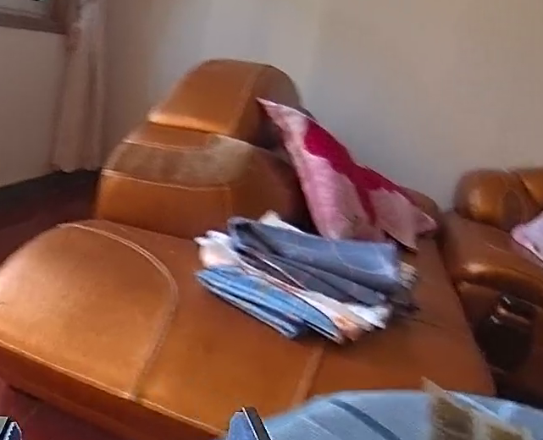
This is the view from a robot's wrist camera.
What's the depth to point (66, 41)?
7.9 ft
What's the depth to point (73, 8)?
7.7 ft
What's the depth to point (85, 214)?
7.9 ft
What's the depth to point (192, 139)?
4.4 ft
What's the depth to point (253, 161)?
4.4 ft
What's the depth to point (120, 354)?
2.7 ft
